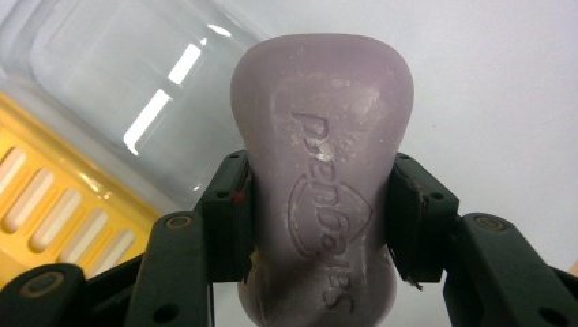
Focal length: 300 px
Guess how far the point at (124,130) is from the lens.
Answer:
It's 16.2 centimeters away.
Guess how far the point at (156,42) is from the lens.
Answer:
It's 15.7 centimeters away.
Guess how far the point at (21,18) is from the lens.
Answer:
It's 15.4 centimeters away.
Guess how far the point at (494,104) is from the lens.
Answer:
It's 16.5 centimeters away.
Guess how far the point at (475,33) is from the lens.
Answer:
It's 16.1 centimeters away.
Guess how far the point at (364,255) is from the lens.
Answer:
It's 7.3 centimeters away.
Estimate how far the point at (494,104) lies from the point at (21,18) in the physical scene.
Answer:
25.9 centimeters
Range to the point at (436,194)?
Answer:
Roughly 6.8 centimeters from the viewpoint.
